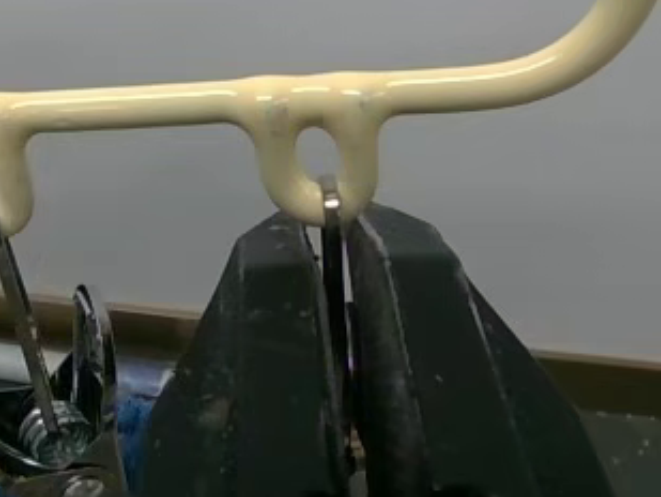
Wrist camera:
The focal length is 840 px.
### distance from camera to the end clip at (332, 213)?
0.092 m

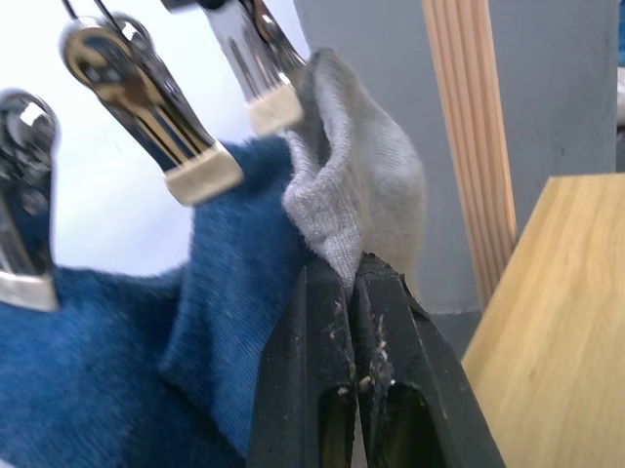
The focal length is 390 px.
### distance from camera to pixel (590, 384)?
0.216 m

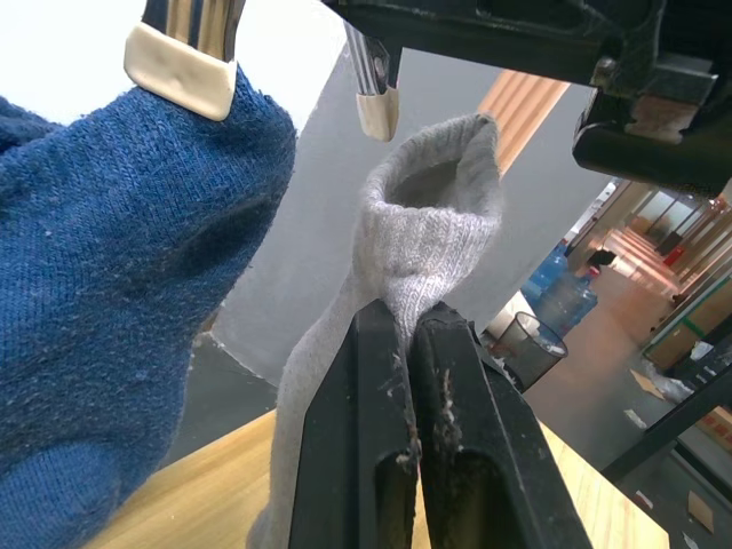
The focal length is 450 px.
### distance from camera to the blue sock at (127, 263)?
0.099 m

